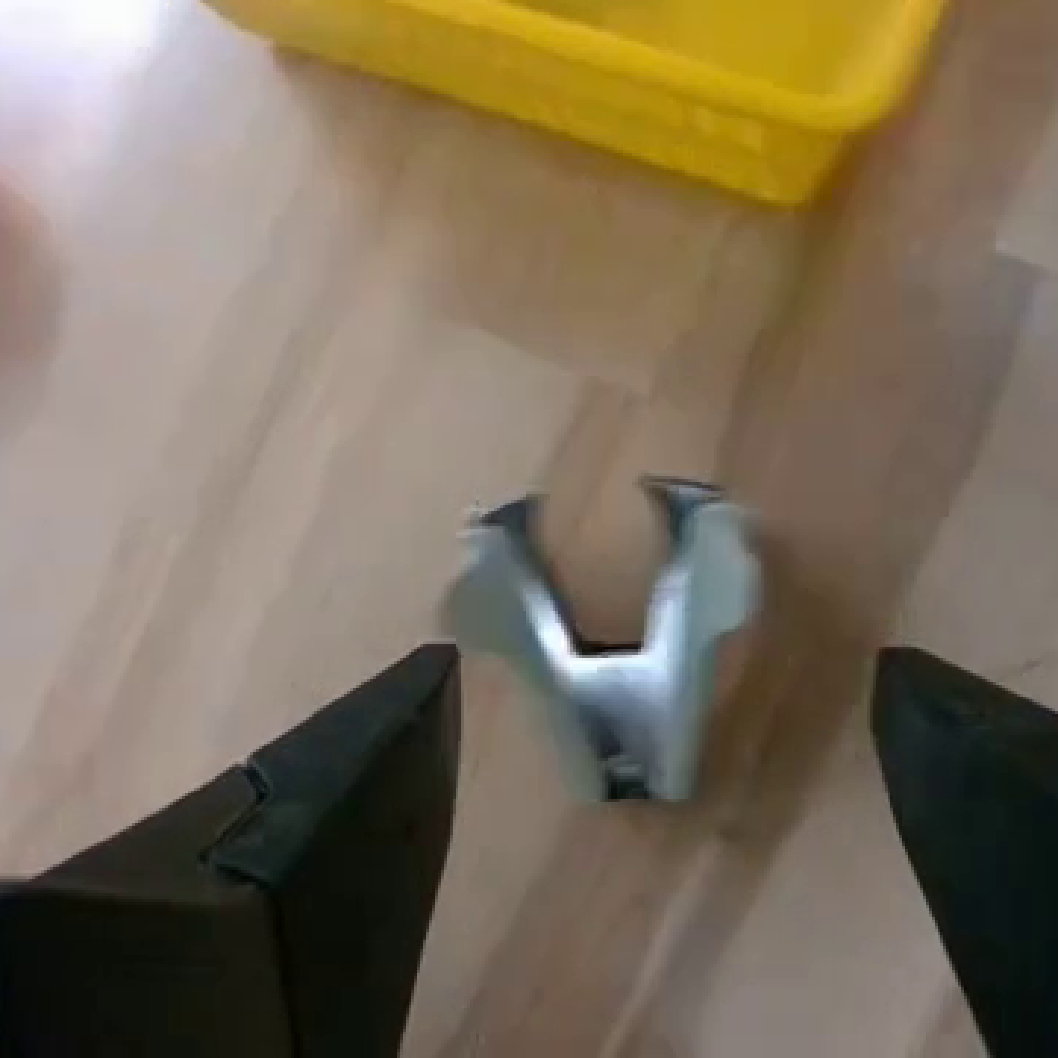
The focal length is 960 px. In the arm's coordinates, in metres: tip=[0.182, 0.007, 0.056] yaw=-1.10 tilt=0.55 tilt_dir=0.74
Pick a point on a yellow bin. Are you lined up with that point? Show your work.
Yellow bin: pixel (603, 72)
Where the gripper would land: (693, 705)
Gap right in the picture: about -0.009 m
Gap up in the picture: about 0.091 m
Picture right, in the arm's axes = (cos(yaw), sin(yaw)) = (cos(-1.10), sin(-1.10)) = (0.454, -0.891)
Picture up, in the arm's axes = (-sin(yaw), cos(yaw)) = (0.891, 0.454)
Move = gap right * picture right + gap up * picture up = -0.009 * (0.454, -0.891) + 0.091 * (0.891, 0.454) = (0.077, 0.049) m
Goal = tip + move = (0.182, 0.007) + (0.077, 0.049) = (0.259, 0.056) m
Length of the move = sqrt(0.077^2 + 0.049^2) = 0.091 m
Lined up (within 0.02 m)? 0.091 >= 0.02, so no
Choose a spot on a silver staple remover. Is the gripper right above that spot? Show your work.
Silver staple remover: pixel (639, 695)
Where the gripper would land: (693, 705)
Gap right in the picture: about -0.009 m
Gap up in the picture: about 0.001 m
Picture right, in the arm's axes = (cos(yaw), sin(yaw)) = (cos(-1.10), sin(-1.10)) = (0.454, -0.891)
Picture up, in the arm's axes = (-sin(yaw), cos(yaw)) = (0.891, 0.454)
Move = gap right * picture right + gap up * picture up = -0.009 * (0.454, -0.891) + 0.001 * (0.891, 0.454) = (-0.003, 0.008) m
Goal = tip + move = (0.182, 0.007) + (-0.003, 0.008) = (0.179, 0.015) m
Length of the move = sqrt((-0.003)^2 + 0.008^2) = 0.009 m
Lined up (within 0.02 m)? 0.009 < 0.02, so yes
